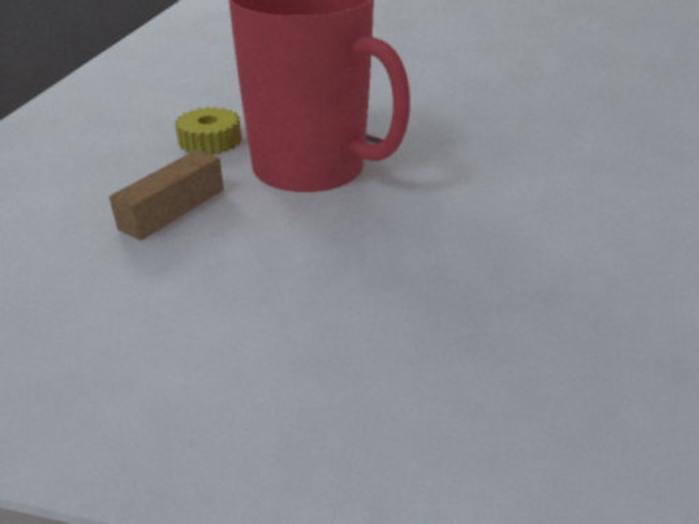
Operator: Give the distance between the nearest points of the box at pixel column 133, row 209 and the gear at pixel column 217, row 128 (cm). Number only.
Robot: 4
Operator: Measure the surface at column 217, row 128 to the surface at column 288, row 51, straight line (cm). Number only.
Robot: 11
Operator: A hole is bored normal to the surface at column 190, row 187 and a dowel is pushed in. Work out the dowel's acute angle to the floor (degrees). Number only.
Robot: 0
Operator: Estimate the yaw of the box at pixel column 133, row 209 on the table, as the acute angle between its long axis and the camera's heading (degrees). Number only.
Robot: 34
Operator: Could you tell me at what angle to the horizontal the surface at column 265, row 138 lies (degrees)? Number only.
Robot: 87
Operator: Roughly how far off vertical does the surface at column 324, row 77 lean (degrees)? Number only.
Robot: 2
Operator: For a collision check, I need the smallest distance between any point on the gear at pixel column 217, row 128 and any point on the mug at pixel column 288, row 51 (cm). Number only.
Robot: 2
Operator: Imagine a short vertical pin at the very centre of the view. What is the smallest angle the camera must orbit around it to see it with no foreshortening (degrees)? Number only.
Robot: 37
